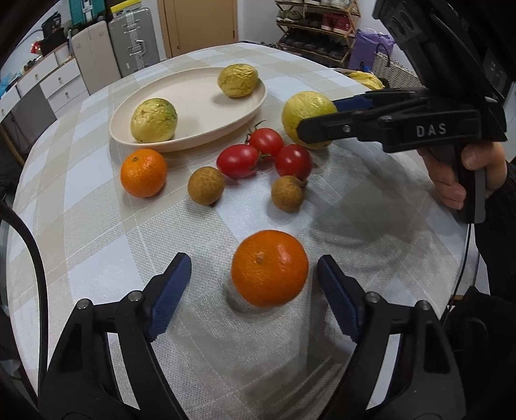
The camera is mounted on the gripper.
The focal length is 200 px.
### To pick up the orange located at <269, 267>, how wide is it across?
The true width of the orange located at <269, 267> is 3.8 cm.

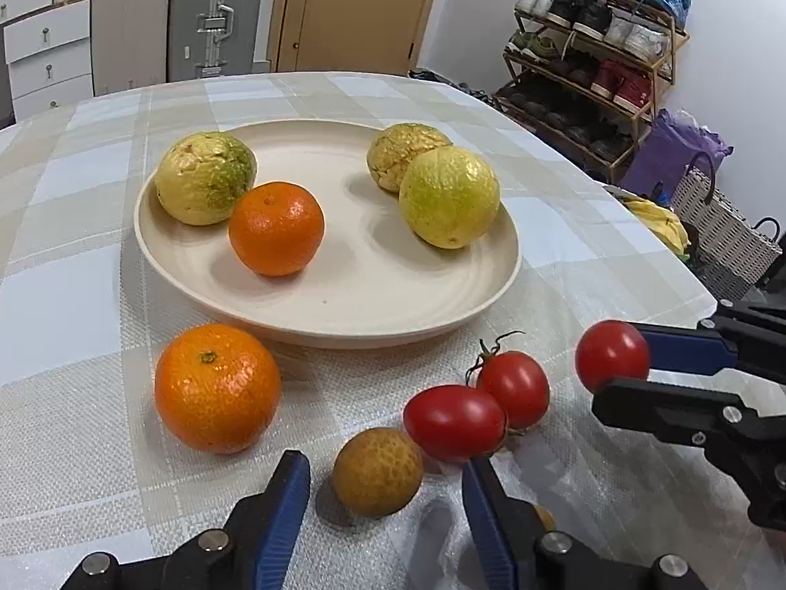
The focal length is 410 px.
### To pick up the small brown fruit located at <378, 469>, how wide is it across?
The true width of the small brown fruit located at <378, 469> is 2.7 cm.

